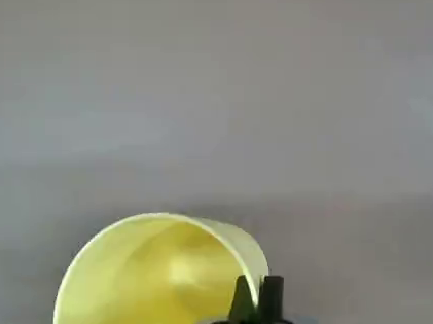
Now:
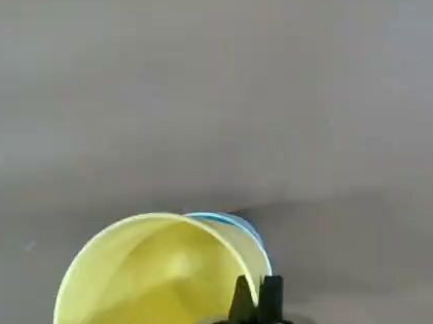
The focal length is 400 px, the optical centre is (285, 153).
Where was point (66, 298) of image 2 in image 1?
moved
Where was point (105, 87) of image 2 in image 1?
[89, 216]
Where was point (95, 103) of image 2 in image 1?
[81, 227]
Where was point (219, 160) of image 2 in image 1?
hidden
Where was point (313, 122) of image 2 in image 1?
hidden
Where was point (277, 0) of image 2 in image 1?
[214, 163]
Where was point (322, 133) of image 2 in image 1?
hidden
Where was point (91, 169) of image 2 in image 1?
hidden
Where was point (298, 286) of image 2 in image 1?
out of view
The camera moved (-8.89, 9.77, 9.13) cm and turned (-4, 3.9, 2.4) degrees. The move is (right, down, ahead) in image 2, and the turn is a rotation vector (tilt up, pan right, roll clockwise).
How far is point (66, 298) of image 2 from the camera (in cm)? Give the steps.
Match in image 1: it moved, so can't triangulate
Depth ≈ 15.2 cm
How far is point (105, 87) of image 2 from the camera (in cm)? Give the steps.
Match in image 1: (89, 216)
Lens distortion: small
With the camera's turn undone = (89, 216) rotated by (4, -3.9, -2.4) degrees = (58, 198)
Disparity in y = 198 − 87 = 111 px
Pixels from centre = 198 − 153 = 45 px
Depth = (focal length × move down − pixels from centre × move ahead) ÷ disparity = (400 × 9.77 − 45 × 9.13) ÷ 111 = (3908 − 410.85) ÷ 111 = 3497.15 ÷ 111 = 31.5 cm
